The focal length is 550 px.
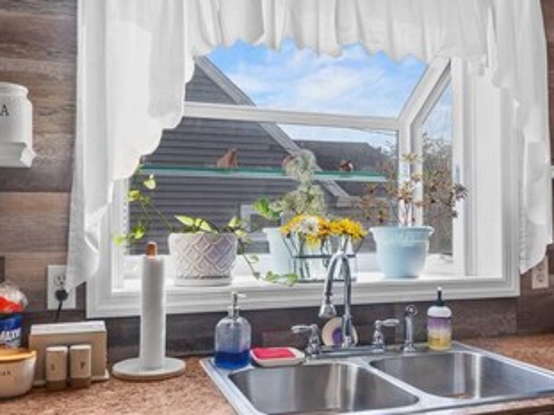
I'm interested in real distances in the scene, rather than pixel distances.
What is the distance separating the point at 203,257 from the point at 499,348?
1018mm

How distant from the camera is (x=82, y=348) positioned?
1354 mm

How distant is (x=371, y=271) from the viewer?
2.09 metres

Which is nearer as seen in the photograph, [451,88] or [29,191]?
[29,191]

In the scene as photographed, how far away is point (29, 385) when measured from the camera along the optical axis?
1.29 m

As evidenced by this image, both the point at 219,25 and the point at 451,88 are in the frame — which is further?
the point at 451,88

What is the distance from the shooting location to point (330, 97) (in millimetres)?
2060

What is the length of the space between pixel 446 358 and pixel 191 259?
0.87 meters

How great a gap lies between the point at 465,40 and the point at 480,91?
0.84 ft

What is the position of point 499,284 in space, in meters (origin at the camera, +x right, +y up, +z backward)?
(0.81, -0.28, -1.99)

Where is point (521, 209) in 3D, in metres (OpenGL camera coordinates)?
(0.89, -0.01, -2.02)

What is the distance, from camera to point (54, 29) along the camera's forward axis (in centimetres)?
158

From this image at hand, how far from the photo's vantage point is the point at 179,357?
164 centimetres

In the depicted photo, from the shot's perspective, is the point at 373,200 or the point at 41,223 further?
the point at 373,200

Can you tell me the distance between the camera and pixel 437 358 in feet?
5.73

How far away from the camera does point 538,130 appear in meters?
1.98

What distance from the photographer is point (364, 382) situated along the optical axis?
156cm

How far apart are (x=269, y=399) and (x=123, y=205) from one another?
0.74 meters

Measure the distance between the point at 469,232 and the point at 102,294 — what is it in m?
1.36

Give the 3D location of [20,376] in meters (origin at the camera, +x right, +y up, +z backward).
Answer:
(-0.60, -0.39, -1.26)

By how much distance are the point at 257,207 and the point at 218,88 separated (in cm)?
44
